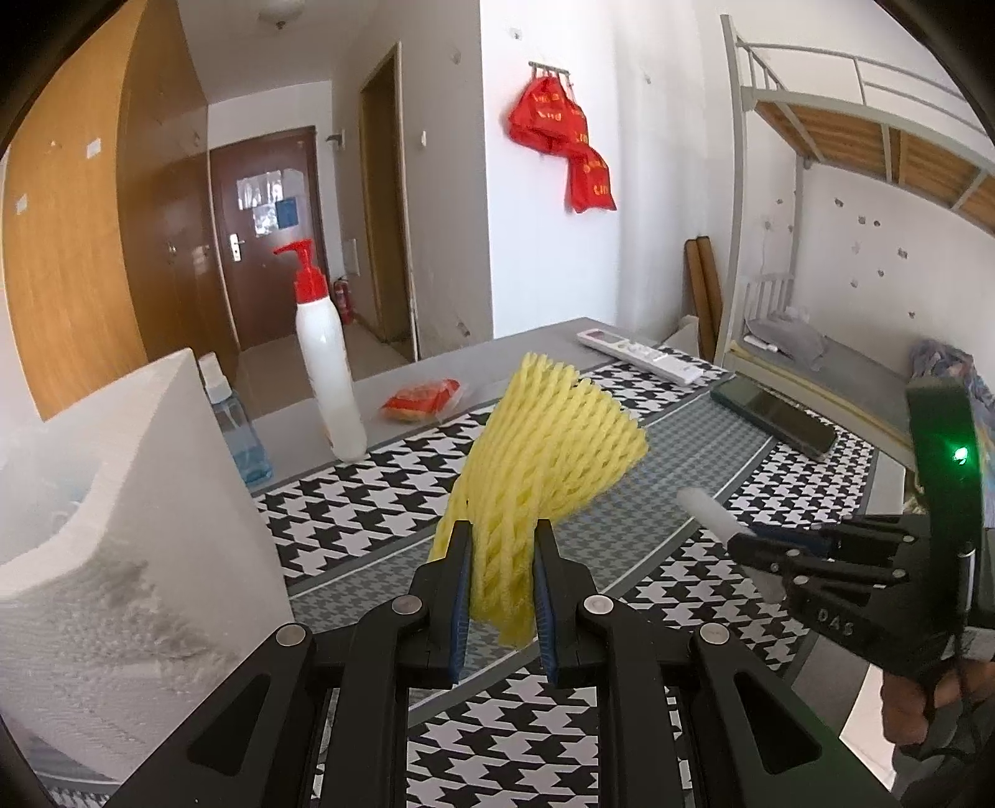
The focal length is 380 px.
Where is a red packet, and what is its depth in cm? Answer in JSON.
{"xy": [423, 401], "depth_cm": 37.9}
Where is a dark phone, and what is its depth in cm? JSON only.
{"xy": [775, 416], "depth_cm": 35.0}
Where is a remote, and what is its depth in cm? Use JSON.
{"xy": [640, 354], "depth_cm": 47.2}
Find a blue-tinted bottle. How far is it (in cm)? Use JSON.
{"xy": [239, 428], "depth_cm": 28.6}
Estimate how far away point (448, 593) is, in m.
0.086
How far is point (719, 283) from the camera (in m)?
2.046
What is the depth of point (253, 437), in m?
0.305
